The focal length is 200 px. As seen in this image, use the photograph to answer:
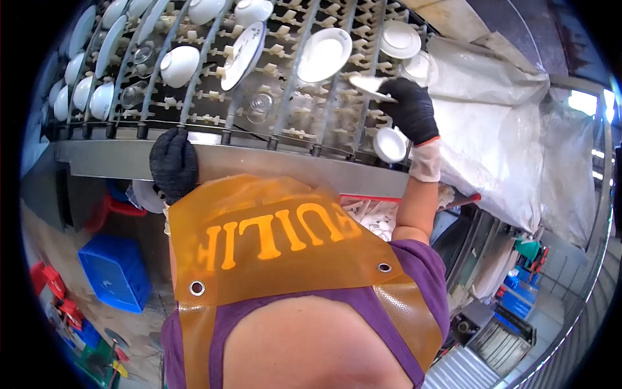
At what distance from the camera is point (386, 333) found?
0.448 feet

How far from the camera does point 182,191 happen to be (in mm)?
282

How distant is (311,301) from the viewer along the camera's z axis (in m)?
0.142

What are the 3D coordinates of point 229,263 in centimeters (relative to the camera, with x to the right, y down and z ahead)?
(-9.4, 6.9, 17.1)

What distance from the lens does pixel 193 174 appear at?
0.979 feet

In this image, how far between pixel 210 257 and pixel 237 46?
41.3 centimetres

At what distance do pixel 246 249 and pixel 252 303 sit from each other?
0.062 meters

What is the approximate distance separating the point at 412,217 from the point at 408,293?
229 mm

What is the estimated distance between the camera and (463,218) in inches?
52.41

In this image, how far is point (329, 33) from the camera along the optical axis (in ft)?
1.134

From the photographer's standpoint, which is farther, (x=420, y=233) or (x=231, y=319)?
(x=420, y=233)

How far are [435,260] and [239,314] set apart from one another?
269 mm

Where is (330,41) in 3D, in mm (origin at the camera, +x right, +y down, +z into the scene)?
(12, -334, 348)

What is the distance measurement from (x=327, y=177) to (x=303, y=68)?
0.265 m

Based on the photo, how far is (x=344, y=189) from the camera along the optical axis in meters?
0.495

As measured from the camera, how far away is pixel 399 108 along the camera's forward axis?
29.3cm

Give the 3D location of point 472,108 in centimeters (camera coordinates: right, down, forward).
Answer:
(54.0, -30.9, 53.4)

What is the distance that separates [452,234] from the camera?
1.492 m

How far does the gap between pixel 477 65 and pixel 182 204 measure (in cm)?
91.7
